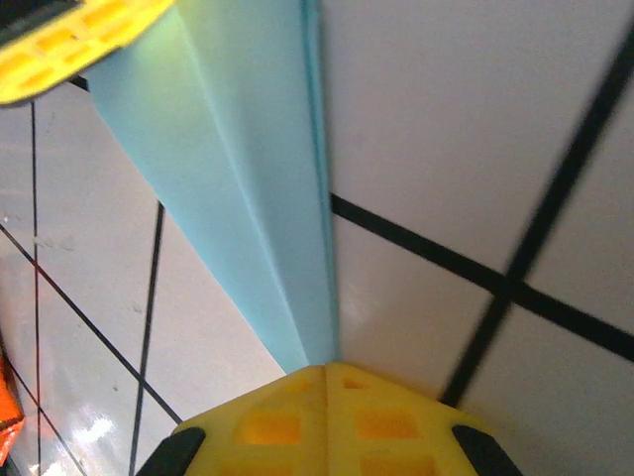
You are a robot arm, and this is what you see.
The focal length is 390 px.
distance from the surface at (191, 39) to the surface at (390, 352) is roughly nine centimetres
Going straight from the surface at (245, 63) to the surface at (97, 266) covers eleven centimetres.
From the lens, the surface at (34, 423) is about twenty-five centimetres away.
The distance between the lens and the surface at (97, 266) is sixteen centimetres.
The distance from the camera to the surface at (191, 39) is ten centimetres.
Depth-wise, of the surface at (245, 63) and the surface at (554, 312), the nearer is the surface at (554, 312).
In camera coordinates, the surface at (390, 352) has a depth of eight centimetres.
